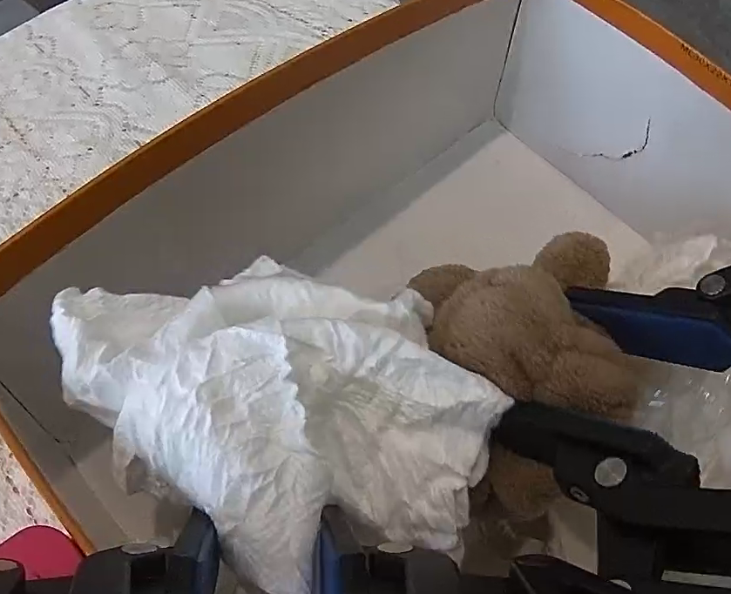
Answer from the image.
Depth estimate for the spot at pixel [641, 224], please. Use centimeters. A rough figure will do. 32 cm from the camera.
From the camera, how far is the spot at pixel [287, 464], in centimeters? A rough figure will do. Estimated at 12 cm.
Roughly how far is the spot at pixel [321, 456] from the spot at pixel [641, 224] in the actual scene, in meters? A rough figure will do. They're about 0.25 m apart.
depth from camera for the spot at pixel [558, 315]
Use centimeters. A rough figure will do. About 17 cm.
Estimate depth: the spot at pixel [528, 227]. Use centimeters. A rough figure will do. It's roughly 31 cm from the lens.
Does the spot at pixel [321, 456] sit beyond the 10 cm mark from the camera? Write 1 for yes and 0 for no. 1
